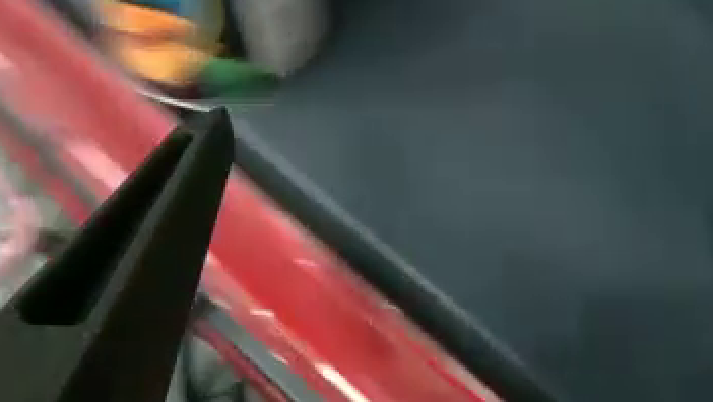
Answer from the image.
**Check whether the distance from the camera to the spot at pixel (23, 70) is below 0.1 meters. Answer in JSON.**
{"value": false}

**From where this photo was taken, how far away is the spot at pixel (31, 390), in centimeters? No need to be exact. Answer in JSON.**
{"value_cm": 7}

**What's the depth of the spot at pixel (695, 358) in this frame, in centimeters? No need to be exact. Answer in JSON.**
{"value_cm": 16}

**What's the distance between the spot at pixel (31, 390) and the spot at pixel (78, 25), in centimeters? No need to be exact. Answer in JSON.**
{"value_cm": 17}

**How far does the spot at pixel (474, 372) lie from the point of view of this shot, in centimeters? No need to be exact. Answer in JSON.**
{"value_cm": 17}

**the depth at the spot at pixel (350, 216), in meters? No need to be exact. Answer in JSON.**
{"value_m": 0.18}

